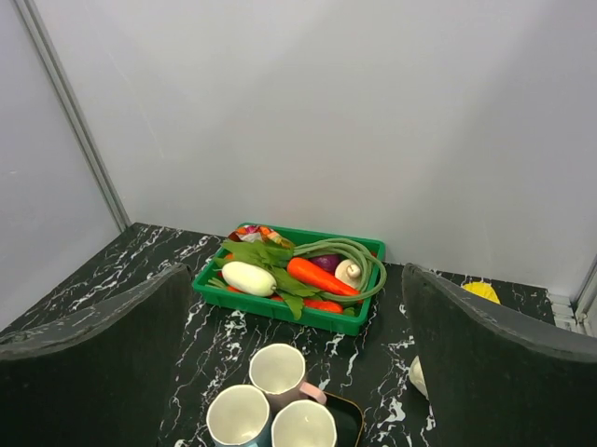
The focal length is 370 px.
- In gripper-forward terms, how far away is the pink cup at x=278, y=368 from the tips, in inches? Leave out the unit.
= 4.4
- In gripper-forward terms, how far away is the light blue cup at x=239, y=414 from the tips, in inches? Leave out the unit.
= 1.8
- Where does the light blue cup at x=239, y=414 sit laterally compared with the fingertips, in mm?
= 85 left
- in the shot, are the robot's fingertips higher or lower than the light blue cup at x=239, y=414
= higher
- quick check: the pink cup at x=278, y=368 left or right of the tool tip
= left
